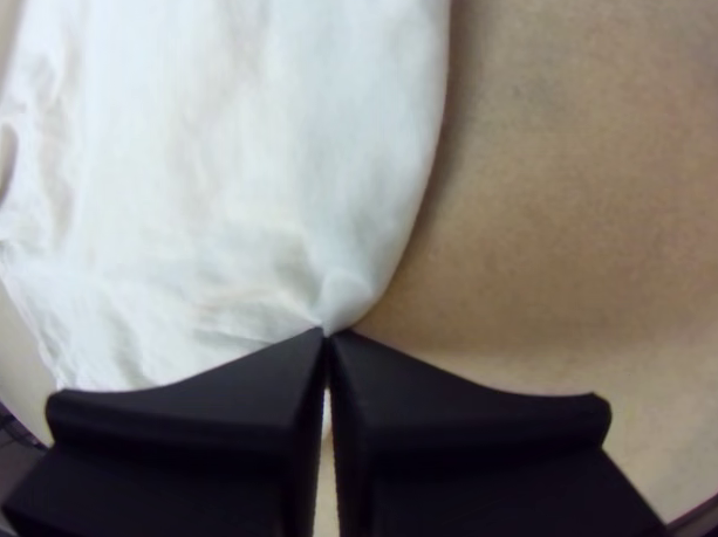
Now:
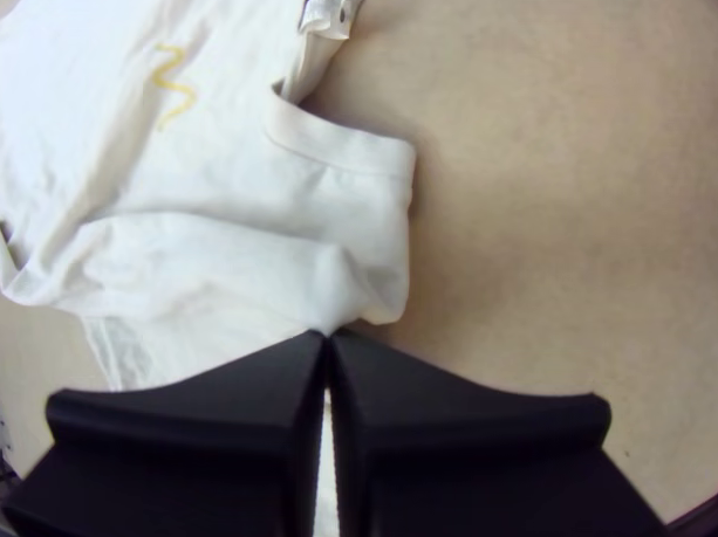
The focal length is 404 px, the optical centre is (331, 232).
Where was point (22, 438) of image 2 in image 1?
[5, 372]
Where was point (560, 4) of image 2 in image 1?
out of view
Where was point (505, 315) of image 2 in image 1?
[635, 50]
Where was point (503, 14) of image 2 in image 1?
out of view
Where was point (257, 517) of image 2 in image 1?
on the gripper
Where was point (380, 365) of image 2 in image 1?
on the gripper
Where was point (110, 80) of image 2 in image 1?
out of view
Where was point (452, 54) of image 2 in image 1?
out of view
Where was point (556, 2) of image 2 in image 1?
out of view
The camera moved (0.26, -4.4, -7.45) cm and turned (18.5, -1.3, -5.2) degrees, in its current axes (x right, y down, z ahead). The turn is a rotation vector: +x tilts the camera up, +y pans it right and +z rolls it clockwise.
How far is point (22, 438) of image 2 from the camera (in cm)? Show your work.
Match in image 1: (5, 372)
Lens distortion: too large to triangulate
Depth: about 33.7 cm
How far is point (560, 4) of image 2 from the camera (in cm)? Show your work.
Match in image 1: out of view, so can't triangulate
Depth: about 12.9 cm
